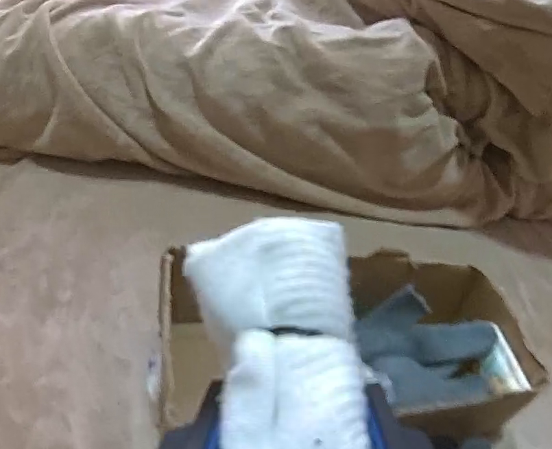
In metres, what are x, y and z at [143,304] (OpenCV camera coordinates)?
(-0.104, 0.060, 0.314)

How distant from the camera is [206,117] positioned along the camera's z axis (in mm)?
434

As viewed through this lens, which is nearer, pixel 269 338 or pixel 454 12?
pixel 269 338

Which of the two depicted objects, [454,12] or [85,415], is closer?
[85,415]

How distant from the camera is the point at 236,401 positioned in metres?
0.093

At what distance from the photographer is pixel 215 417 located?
94 mm

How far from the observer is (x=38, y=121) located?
417 mm

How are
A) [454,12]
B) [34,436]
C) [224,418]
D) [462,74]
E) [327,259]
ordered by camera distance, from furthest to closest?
1. [462,74]
2. [454,12]
3. [34,436]
4. [327,259]
5. [224,418]

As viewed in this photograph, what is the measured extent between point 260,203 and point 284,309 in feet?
1.168

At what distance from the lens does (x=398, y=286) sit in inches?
12.39

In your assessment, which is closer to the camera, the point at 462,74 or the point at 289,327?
the point at 289,327

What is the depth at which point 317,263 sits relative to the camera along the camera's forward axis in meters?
0.116

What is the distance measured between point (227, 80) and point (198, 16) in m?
0.159

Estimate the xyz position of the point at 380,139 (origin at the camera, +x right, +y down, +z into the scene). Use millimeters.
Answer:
(112, -94, 442)

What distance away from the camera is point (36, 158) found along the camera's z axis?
45.5 centimetres

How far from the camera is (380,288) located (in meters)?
0.312

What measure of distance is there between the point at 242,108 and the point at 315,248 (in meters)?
0.339

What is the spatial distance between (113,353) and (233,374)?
8.17 inches

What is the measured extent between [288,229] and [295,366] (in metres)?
0.038

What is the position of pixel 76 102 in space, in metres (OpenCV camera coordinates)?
(-0.213, -0.138, 0.406)

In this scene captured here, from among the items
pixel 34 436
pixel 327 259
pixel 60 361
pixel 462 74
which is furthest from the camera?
pixel 462 74

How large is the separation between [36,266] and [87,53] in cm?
24.3

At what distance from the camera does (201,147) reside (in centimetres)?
43.5
